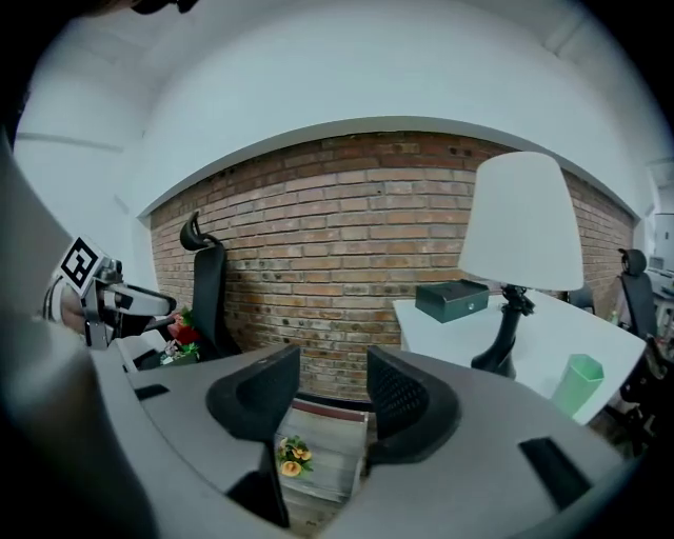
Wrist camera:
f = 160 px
camera-to-spot at (480, 314) distance: 41.6 cm.
camera-to-spot at (441, 325) distance: 40.3 cm.
nearer of the spot at (250, 267) and the spot at (311, 192): The spot at (311, 192).
